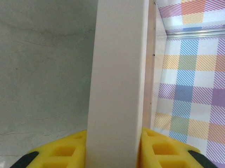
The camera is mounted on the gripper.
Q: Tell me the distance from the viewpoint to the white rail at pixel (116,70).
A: Looks like 7.1 centimetres.
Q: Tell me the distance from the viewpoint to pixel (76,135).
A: Looks like 7.8 centimetres.
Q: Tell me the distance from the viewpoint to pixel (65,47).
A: Looks like 18.8 centimetres.
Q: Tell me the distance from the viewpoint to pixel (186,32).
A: Looks like 77.1 centimetres.
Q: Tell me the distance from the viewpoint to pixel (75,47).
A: Looks like 20.4 centimetres.
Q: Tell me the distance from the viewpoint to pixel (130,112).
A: Looks like 6.8 centimetres.
